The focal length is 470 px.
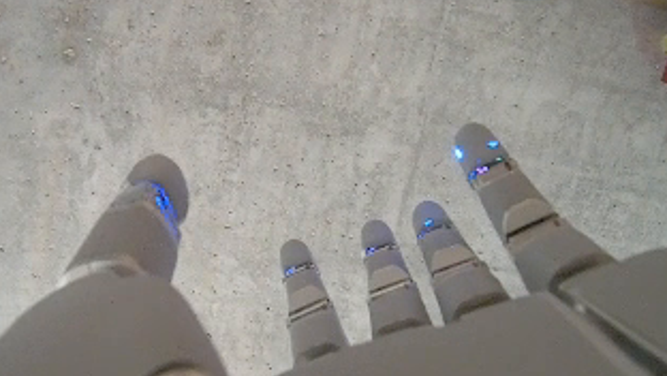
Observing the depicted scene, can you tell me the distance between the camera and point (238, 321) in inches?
36.70

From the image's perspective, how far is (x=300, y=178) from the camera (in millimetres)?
926

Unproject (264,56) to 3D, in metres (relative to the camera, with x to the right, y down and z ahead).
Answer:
(-0.134, -0.223, 0.876)

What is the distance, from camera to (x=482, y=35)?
983mm

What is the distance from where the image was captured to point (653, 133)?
1.120 meters

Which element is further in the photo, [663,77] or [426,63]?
[663,77]

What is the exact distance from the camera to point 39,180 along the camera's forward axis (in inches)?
31.34

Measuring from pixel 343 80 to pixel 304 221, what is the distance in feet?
0.857

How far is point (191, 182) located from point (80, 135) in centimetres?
21.2

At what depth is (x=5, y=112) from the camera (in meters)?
0.769

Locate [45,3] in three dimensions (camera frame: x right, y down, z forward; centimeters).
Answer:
(-49.4, -29.1, 76.5)

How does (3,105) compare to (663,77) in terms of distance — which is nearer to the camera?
(3,105)

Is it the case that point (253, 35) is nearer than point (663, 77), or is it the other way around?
point (253, 35)

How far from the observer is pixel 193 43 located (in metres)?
0.839

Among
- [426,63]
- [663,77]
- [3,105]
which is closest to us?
[3,105]

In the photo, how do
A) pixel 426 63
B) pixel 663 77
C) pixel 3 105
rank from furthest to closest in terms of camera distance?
pixel 663 77 → pixel 426 63 → pixel 3 105

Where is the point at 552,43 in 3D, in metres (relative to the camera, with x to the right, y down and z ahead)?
(0.429, -0.263, 1.026)

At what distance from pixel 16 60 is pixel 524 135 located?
0.982 metres

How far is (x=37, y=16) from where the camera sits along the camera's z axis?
2.506 ft

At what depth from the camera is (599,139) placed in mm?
1089

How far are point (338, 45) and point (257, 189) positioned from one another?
292 mm

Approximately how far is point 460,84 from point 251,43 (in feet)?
1.380

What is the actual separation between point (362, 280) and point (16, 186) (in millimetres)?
684
